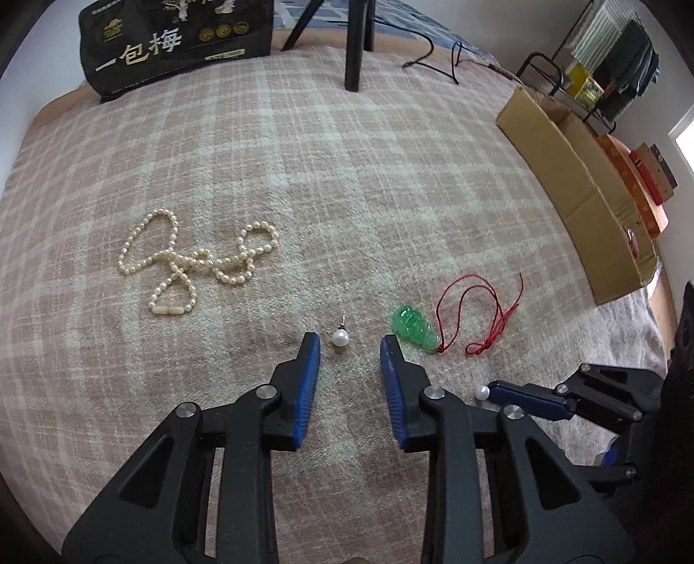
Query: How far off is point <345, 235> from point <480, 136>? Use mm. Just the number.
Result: 201
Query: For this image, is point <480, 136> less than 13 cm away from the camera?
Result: No.
